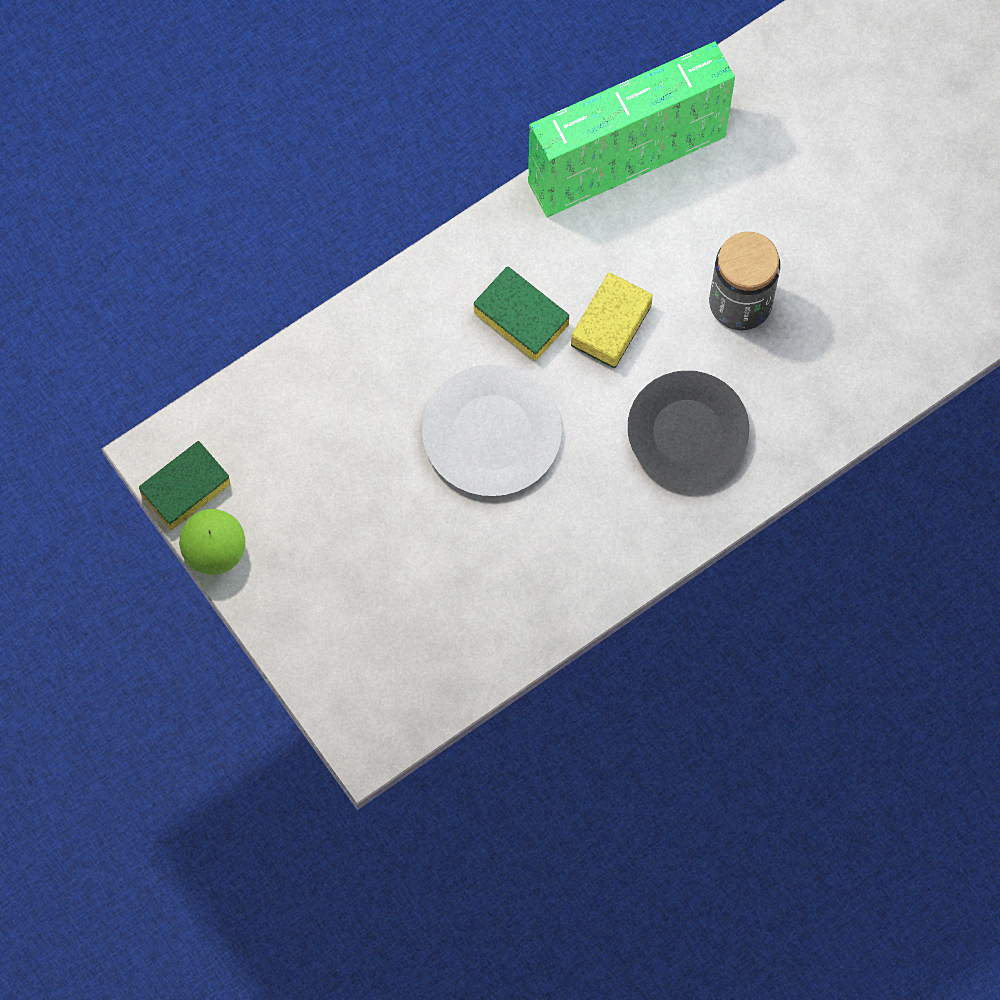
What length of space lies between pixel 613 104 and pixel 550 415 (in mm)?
403

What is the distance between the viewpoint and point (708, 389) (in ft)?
13.810

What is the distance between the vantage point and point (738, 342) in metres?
4.243

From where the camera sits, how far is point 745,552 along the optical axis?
5.059 m

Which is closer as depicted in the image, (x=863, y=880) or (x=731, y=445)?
(x=731, y=445)

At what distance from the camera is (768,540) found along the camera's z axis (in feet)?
16.618

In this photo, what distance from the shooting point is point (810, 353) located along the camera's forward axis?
4.239m

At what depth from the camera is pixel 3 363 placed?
515.3cm

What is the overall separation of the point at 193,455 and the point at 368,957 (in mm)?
1035

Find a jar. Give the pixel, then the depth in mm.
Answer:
(744, 281), 4110 mm

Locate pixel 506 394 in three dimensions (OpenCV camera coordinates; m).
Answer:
(0.008, -0.135, 4.214)

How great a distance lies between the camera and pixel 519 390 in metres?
4.211

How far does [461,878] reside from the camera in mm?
4899

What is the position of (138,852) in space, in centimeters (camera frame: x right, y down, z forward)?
(-54.1, 52.7, 491.1)

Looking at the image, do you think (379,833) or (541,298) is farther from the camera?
(379,833)

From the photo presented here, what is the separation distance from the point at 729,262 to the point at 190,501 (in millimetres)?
742

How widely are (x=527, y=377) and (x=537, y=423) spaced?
6.2cm

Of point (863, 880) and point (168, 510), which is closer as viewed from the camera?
point (168, 510)
